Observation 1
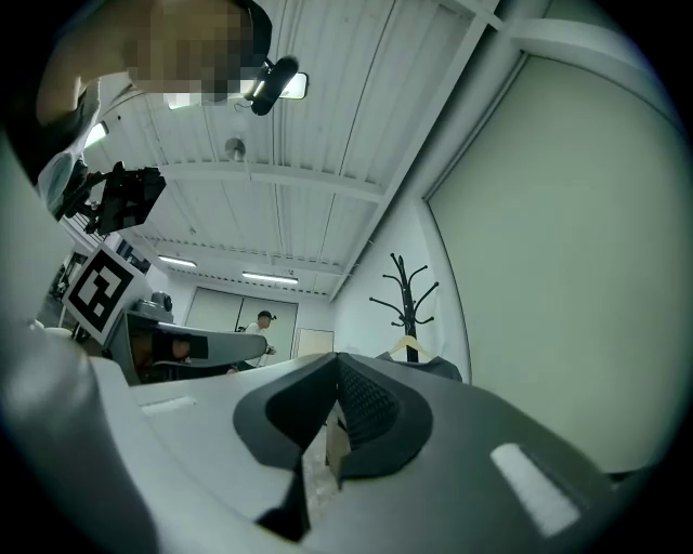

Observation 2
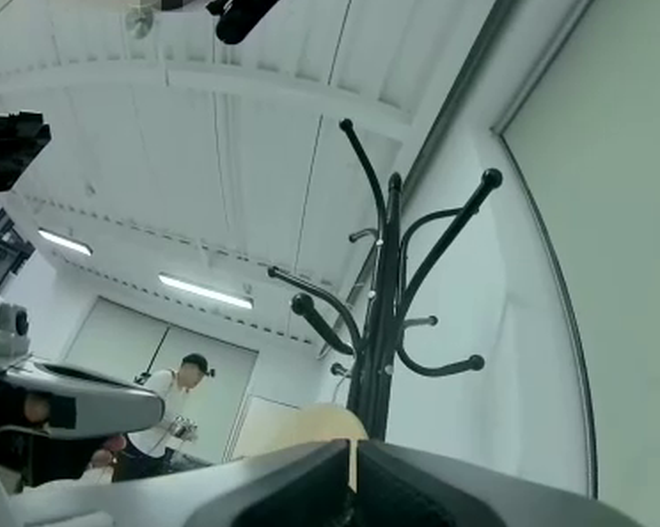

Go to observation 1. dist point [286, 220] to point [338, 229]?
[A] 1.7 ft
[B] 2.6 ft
B
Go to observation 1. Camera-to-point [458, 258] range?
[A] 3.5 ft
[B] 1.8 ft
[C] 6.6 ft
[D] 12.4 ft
A
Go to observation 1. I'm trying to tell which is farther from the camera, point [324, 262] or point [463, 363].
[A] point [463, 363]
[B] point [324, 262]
B
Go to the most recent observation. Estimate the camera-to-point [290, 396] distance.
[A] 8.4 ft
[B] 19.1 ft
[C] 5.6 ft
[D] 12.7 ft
D
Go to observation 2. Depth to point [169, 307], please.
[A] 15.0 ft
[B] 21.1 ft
A
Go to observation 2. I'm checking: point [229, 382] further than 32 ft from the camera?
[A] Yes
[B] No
B
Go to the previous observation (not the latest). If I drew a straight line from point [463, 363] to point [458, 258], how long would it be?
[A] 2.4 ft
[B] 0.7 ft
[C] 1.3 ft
A
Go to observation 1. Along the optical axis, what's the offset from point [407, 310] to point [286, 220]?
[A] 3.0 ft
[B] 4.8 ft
B
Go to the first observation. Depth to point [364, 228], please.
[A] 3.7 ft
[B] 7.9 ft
B
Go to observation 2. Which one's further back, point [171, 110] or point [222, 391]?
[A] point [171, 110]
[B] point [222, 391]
B
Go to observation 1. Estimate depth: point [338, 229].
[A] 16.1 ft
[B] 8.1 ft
B
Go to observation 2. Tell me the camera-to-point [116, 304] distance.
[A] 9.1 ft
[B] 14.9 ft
B
